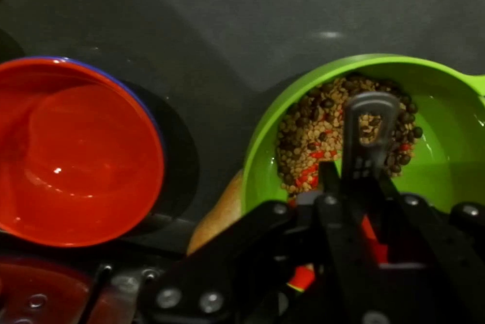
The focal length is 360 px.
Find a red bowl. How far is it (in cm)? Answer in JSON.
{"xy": [74, 158], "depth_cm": 29.6}
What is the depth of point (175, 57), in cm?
28.1
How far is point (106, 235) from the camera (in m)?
0.278
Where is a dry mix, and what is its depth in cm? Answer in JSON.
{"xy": [312, 129], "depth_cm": 29.5}
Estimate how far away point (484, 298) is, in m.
0.073
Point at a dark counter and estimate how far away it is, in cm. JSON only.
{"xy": [209, 19], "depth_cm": 27.3}
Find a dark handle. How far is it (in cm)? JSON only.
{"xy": [365, 154], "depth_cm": 14.3}
